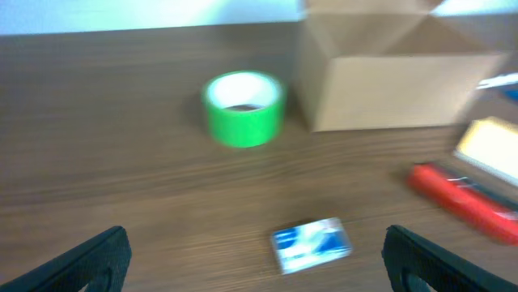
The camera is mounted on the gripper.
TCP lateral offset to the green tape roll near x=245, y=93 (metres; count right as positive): -0.019
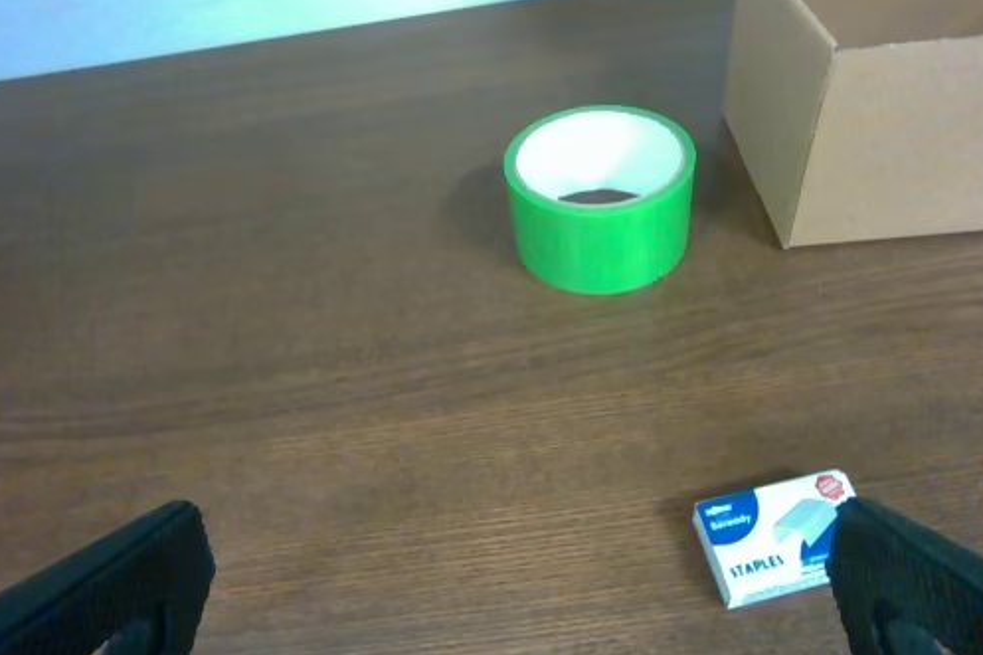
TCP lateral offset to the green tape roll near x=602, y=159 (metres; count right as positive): 0.040
